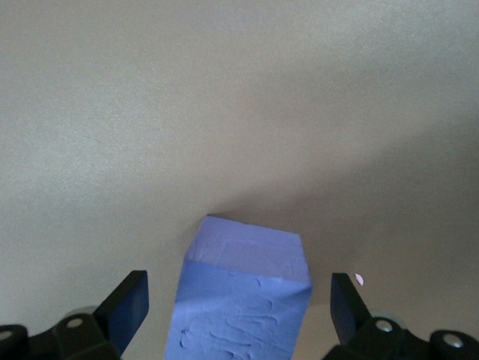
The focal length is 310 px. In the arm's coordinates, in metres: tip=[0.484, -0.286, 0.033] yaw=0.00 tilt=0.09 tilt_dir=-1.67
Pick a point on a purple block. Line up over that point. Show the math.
Purple block: at (245, 287)
Where the gripper would land: (240, 288)
Offset right in the image ≈ 0.004 m
Offset up in the image ≈ 0.013 m
Image right, in the arm's axes = (cos(yaw), sin(yaw)) = (cos(0.00), sin(0.00)) = (1.000, 0.000)
Image up, in the arm's axes = (-sin(yaw), cos(yaw)) = (0.000, 1.000)
Move = offset right × image right + offset up × image up = 0.004 × (1.000, 0.000) + 0.013 × (0.000, 1.000) = (0.004, 0.013) m
Target = tip + move = (0.484, -0.286) + (0.004, 0.013) = (0.488, -0.273) m
Length of the move = √(0.004² + 0.013²) = 0.014 m
Already lined up (within 0.02 m)? 0.014 < 0.02, so yes
